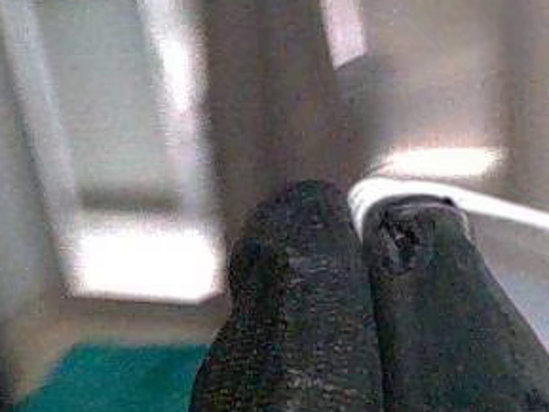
### Report the depth value at point (424, 261). Measure in mm. Answer in a sentence.
The camera is separated from point (424, 261) by 76 mm.

### dist point (263, 289) to point (378, 262), in mm? Answer in a sentence.
Taking depth into account, point (263, 289) and point (378, 262) are 14 mm apart.

### Distance from point (441, 355) to point (301, 350), in mm? Answer in a sentence.
The direct distance between point (301, 350) and point (441, 355) works out to 12 mm.

### Could you work out the distance between point (325, 354) and point (424, 261), in mm? Answer in a sentence.
The estimated distance from point (424, 261) to point (325, 354) is 18 mm.

### Estimate the camera's range to point (320, 29). Measure in mm. Answer in a sentence.
Point (320, 29) lies at roughly 1062 mm from the camera.

